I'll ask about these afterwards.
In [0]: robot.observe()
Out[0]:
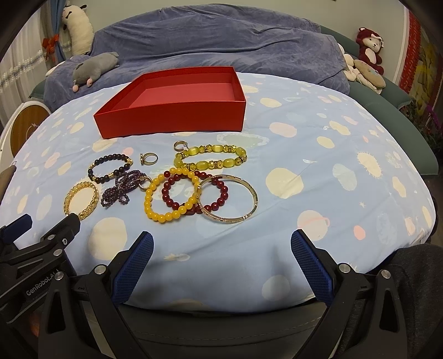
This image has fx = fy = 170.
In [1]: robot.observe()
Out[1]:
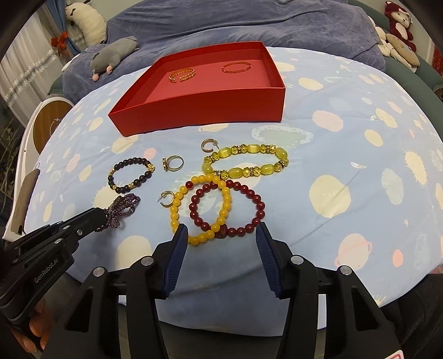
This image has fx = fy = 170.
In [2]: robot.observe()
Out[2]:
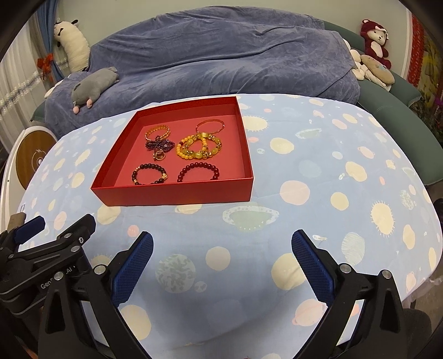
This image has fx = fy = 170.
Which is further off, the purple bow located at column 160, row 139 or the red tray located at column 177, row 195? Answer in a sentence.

The purple bow is more distant.

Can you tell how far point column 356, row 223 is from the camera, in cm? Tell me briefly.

About 19.3 cm from the camera.

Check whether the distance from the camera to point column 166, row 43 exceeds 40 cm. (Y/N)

Y

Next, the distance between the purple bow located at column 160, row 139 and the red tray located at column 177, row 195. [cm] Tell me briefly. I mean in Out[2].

approx 17.2 cm

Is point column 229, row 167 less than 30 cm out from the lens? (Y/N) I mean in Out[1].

Y

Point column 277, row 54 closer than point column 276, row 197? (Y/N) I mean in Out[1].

N

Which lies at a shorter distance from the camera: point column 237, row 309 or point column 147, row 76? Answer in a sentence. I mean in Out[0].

The closer one is point column 237, row 309.

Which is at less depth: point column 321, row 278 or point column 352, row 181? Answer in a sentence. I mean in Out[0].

That would be point column 321, row 278.

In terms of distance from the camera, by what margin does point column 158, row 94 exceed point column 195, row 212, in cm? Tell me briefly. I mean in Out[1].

Roughly 13.2 cm.

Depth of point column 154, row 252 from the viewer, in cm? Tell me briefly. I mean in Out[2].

About 19.8 cm from the camera.

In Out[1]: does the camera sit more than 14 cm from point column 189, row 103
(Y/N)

Y

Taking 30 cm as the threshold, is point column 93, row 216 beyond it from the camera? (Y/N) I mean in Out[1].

N

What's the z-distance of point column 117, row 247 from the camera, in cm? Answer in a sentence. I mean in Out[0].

It's 13.4 cm away.

